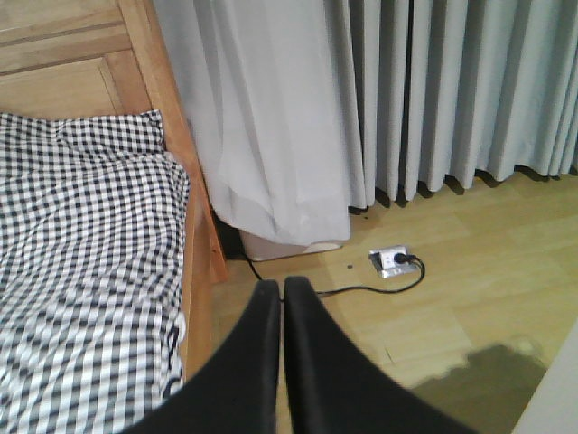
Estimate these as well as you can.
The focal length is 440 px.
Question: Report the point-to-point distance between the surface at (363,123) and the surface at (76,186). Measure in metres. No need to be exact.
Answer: 0.9

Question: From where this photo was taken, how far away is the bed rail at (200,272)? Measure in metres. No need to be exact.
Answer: 1.0

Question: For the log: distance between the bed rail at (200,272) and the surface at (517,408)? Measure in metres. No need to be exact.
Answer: 0.8

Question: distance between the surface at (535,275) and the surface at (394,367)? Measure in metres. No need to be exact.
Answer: 0.5

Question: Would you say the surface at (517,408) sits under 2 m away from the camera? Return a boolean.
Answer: True

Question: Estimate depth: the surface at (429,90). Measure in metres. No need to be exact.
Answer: 1.4

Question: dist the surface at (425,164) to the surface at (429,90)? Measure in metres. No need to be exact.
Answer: 0.3

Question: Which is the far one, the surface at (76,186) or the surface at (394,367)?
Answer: surface at (394,367)

